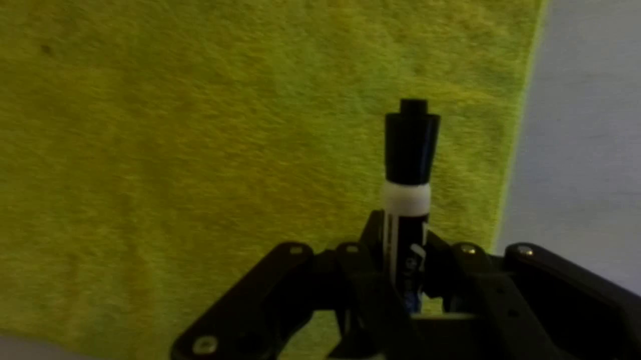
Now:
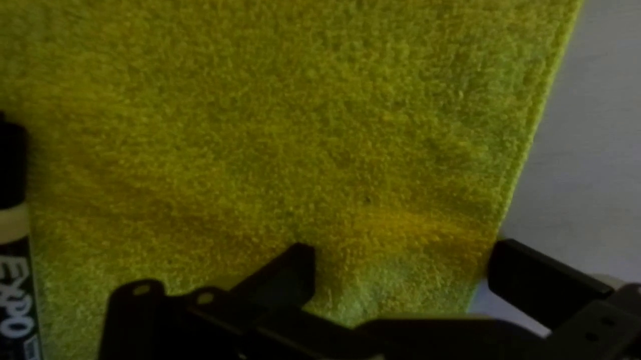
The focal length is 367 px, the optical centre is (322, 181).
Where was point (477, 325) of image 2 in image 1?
on the gripper
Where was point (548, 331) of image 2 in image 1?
on the gripper
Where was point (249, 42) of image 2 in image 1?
out of view
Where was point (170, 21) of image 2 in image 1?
out of view
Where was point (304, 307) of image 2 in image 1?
on the gripper
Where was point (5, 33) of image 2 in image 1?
out of view
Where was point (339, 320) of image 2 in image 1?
on the gripper
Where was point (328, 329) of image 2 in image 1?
on the gripper
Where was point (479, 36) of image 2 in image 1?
out of view
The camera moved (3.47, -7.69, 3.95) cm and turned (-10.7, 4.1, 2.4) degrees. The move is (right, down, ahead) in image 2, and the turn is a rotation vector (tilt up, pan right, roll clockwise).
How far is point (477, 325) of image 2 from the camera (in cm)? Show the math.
Match in image 1: it moves with the camera, so can't triangulate
Depth by eye ~ 9.3 cm
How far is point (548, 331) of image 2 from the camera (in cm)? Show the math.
Match in image 1: it moves with the camera, so can't triangulate
Depth by eye ~ 8.3 cm
